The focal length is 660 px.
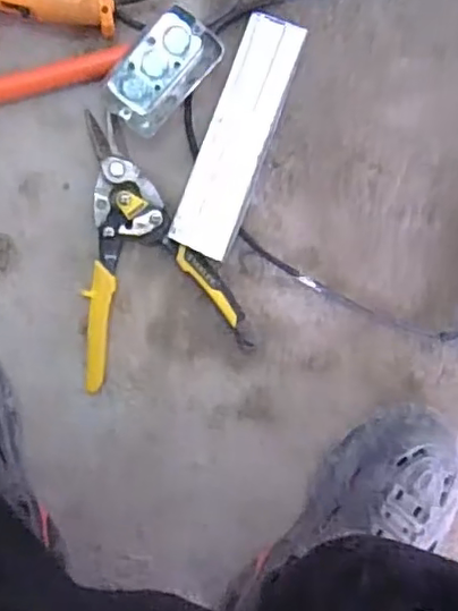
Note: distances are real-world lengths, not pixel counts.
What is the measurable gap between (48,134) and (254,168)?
184 mm

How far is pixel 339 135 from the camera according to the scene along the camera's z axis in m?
0.579

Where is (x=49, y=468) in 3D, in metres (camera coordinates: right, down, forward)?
(-0.162, 0.146, 0.590)

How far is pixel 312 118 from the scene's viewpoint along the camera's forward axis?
0.579 meters

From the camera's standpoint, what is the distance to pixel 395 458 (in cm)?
57.4

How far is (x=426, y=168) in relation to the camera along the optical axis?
591 millimetres

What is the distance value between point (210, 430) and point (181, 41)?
343 mm

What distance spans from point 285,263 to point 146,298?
0.127 m

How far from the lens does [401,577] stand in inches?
16.34

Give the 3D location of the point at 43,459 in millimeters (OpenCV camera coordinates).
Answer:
(-167, 138, 587)

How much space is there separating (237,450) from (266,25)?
37.6 centimetres

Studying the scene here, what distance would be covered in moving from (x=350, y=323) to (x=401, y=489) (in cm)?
14.6

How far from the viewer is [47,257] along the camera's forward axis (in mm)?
574

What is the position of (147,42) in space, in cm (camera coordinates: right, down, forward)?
(-6.9, -22.2, 54.0)

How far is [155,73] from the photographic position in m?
0.552

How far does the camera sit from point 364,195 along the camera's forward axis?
0.589 metres

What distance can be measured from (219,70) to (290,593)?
0.419m

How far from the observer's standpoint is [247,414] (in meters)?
0.601
